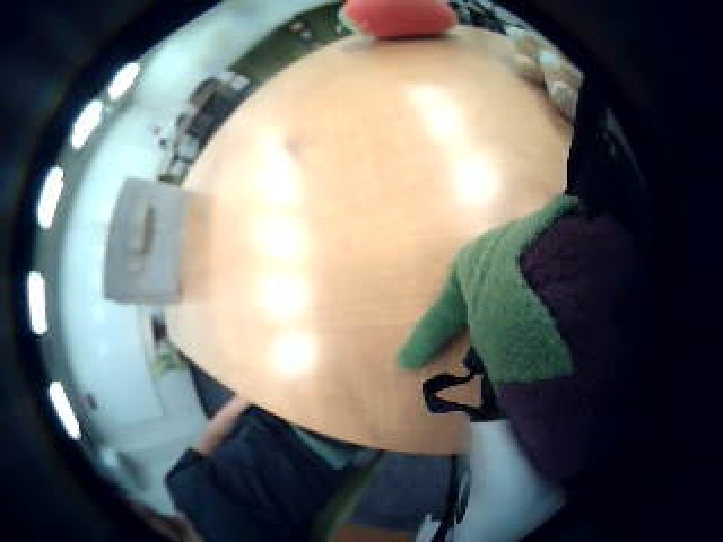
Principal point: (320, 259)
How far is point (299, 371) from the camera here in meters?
0.123

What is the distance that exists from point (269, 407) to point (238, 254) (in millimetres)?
162

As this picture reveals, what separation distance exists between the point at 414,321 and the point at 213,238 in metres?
0.236

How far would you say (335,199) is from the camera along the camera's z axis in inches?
4.55

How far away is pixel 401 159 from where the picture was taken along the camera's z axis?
0.311 ft

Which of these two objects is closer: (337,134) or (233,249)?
(337,134)

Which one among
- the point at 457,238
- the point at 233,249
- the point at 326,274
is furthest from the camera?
the point at 233,249

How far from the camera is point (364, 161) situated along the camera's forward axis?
0.105m

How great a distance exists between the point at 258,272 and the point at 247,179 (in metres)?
0.107

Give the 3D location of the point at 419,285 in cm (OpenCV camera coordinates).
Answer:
(5.3, 1.4, 8.7)

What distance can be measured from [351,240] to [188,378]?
3.332 metres

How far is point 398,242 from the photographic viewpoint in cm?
9.4

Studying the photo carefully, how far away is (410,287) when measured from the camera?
90mm

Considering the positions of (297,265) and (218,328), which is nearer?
(297,265)

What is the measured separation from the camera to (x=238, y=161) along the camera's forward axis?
196 millimetres

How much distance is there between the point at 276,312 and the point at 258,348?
47 mm

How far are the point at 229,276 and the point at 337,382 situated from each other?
0.490 feet

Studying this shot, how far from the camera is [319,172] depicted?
0.124 m

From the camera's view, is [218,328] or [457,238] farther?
[218,328]

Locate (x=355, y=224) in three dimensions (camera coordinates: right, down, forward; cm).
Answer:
(2.2, -2.2, 10.9)

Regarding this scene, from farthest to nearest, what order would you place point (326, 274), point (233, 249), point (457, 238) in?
1. point (233, 249)
2. point (326, 274)
3. point (457, 238)

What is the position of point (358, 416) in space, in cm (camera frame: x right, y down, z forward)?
(2.6, 11.1, 9.5)

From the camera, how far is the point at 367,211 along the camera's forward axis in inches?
4.14
